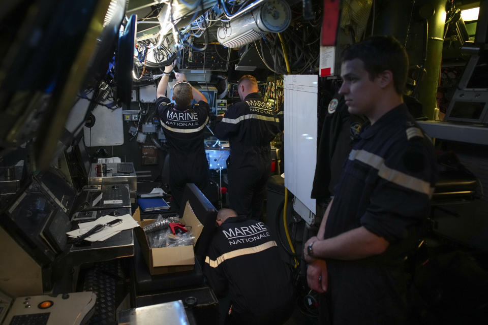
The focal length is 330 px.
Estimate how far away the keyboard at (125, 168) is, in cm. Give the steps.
Endpoints: (116, 168), (134, 168)
True span ≈ 20.2 cm
Apparent span = 134 - 116 = 18 px
Distance from the camera = focal length · true span / apparent span = 330 · 20.2 / 18 = 370.3 cm
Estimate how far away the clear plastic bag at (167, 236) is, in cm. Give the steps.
Endpoints: (148, 239), (193, 236)
True span ≈ 31.1 cm
Apparent span = √((193 - 148)² + (239 - 236)²) = 45 px
Distance from the camera = focal length · true span / apparent span = 330 · 31.1 / 45 = 228.1 cm
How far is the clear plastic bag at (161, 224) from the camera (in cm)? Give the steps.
Endpoints: (143, 228), (178, 218)
True span ≈ 28.2 cm
Apparent span = √((178 - 143)² + (228 - 218)²) = 36 px
Distance from the camera = focal length · true span / apparent span = 330 · 28.2 / 36 = 258.5 cm
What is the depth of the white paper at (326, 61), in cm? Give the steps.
Endpoints: (327, 46), (326, 76)
True span ≈ 21.5 cm
Apparent span = √((327 - 326)² + (76 - 46)²) = 30 px
Distance from the camera = focal length · true span / apparent span = 330 · 21.5 / 30 = 236.5 cm
